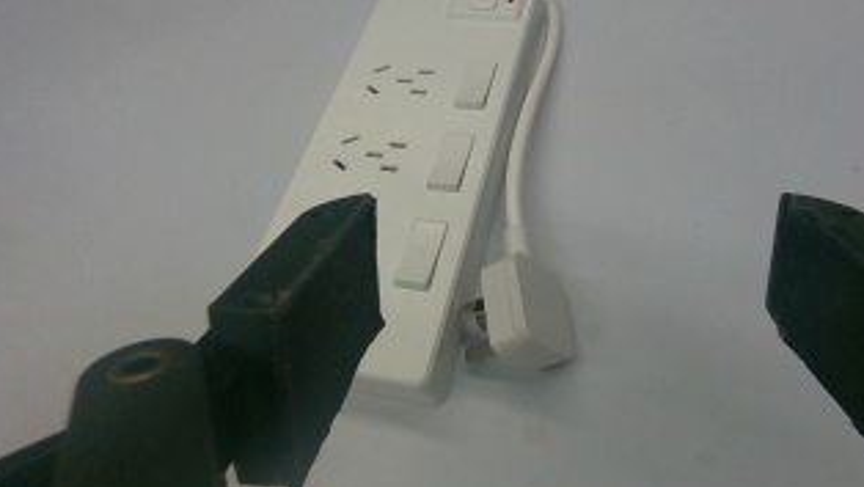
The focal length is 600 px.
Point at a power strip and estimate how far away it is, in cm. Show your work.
Location: (411, 138)
Opposite edges: (308, 151), (497, 200)
Apparent span = sqrt((497 - 308)^2 + (200 - 151)^2) = 195 px
Physical span ≈ 8.8 cm
Depth = focal length * physical span / apparent span = 600 * 8.8 / 195 = 27.1 cm
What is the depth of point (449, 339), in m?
0.22
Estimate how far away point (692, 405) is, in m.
0.21
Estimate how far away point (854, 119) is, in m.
0.27
